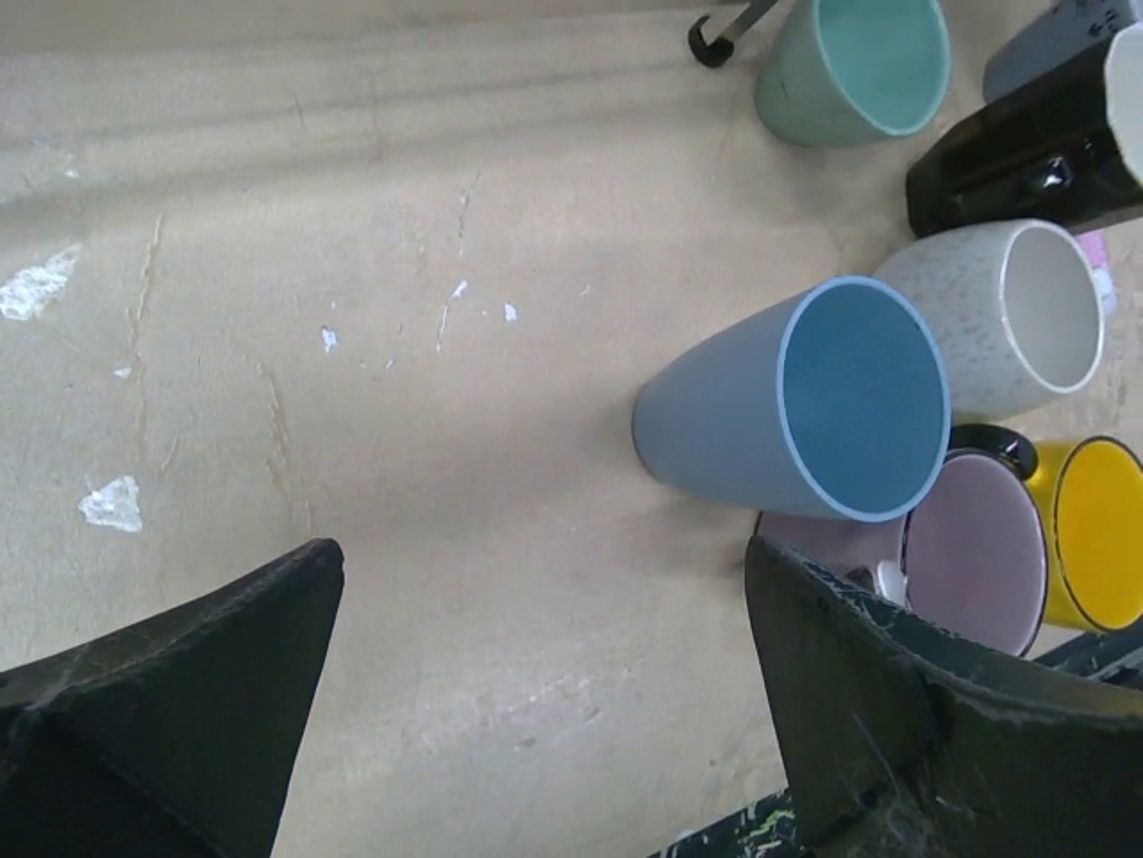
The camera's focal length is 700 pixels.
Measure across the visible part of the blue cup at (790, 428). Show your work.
Actual span ~ 7.1 cm
Opposite edges: (781, 512), (805, 292)
Span in the image = sqrt((805 - 781)**2 + (512 - 292)**2) = 221 px
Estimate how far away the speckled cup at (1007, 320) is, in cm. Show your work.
Actual span ~ 8.5 cm
Opposite edges: (962, 229), (1047, 400)
Span in the image = sqrt((1047 - 962)**2 + (400 - 229)**2) = 191 px
Depth = focal length * actual span / span in the image = 700 * 8.5 / 191 = 31.2 cm
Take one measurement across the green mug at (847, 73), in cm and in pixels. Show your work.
Actual span ~ 8.9 cm
Opposite edges: (763, 73), (949, 73)
Span in the image = 949 - 763 = 186 px
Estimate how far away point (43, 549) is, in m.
0.204
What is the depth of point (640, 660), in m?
0.293
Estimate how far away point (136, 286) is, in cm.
22.2
